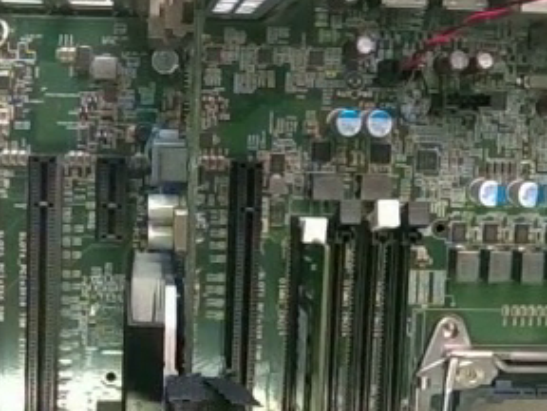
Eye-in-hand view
Guess how far the point at column 228, row 263 is from the lens.

23 centimeters

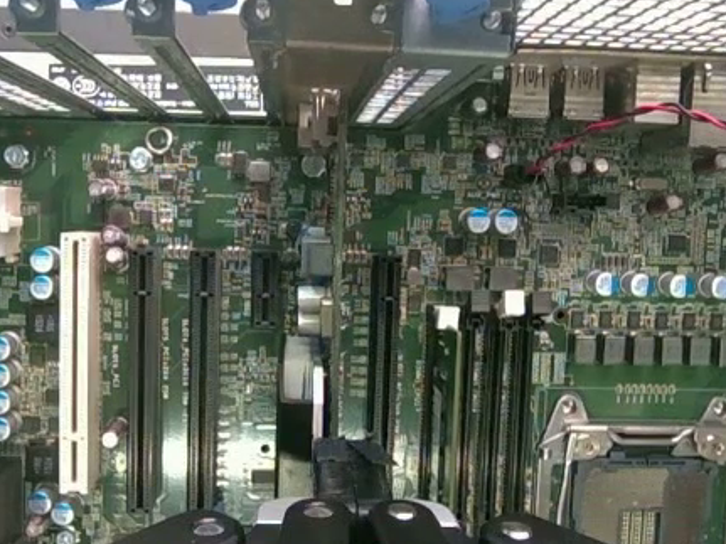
Guess how far the point at column 374, row 81 is from the lens.

14 centimeters

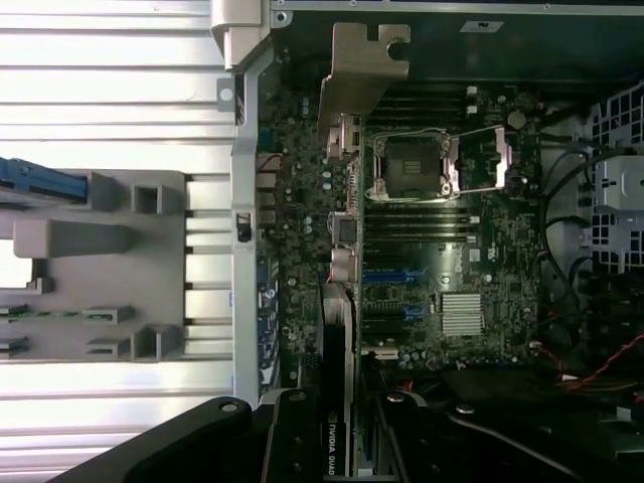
Guess how far the point at column 177, row 400 is from the lens.

44 centimeters

